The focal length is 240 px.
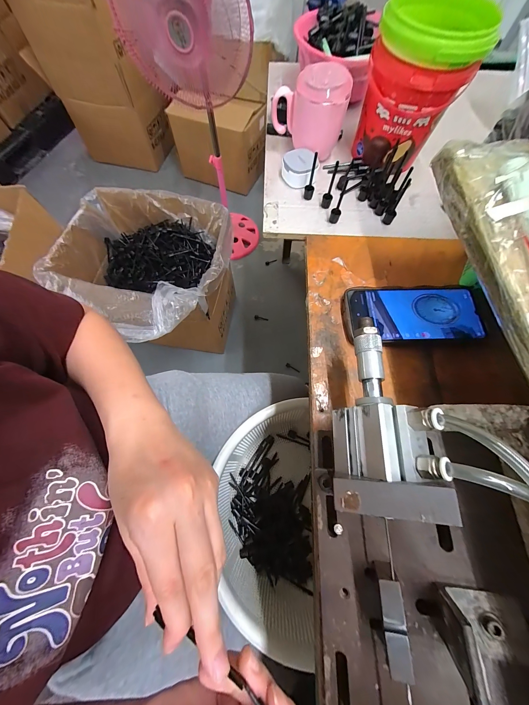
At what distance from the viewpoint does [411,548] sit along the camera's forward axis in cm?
19.3

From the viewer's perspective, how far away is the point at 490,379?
0.27m

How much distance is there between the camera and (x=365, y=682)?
0.574ft

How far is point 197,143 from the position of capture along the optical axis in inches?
41.39

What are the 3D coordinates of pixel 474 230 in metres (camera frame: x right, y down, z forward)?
(0.169, -0.098, 0.196)

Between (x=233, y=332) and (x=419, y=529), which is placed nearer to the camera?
(x=419, y=529)

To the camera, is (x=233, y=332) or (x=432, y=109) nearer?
(x=432, y=109)

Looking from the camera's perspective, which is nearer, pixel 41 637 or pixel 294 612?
pixel 41 637

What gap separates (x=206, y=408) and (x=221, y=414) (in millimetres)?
30

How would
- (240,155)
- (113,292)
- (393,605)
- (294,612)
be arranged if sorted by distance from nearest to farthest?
(393,605) → (294,612) → (113,292) → (240,155)

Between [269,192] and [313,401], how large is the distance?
340mm

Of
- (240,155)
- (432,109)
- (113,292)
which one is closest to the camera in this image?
(432,109)

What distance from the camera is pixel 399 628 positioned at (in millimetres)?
159

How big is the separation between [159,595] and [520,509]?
26.8 cm

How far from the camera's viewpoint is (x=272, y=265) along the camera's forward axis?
121.9cm

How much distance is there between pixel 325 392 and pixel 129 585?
31.7cm

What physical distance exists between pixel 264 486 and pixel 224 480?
8.5 cm

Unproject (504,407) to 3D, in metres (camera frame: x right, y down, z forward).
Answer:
(0.218, 0.050, 0.221)

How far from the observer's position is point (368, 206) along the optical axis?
1.259 feet

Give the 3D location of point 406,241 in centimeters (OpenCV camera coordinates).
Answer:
(20.6, -16.1, 35.1)

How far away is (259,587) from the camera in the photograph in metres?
0.41

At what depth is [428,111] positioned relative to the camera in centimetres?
32.5

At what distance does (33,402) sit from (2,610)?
0.446 feet
